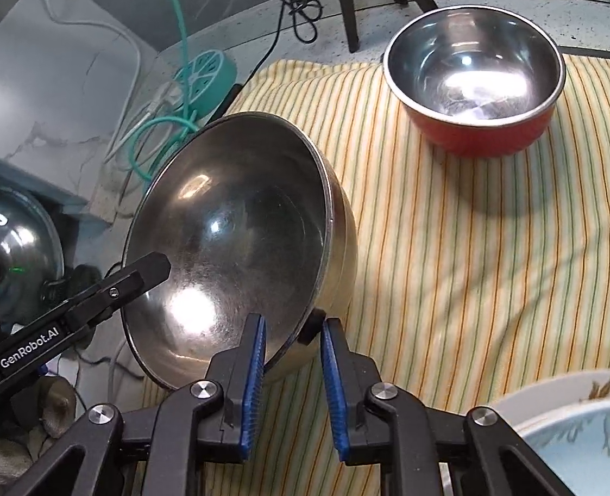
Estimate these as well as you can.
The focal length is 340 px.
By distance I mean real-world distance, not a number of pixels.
Please determine how far apart the spot at pixel (104, 301) and the spot at pixel (237, 233) are. 8.4 cm
Where in the image do you see the cloth, and how far from the camera (in cm)? If it isn't there, say "not visible". (477, 251), 17.0 cm
Guess how far the steel bowl at pixel (233, 246) is from the lens. If it isn't there, say "not visible". 18.7 cm
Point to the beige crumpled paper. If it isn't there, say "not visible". not visible
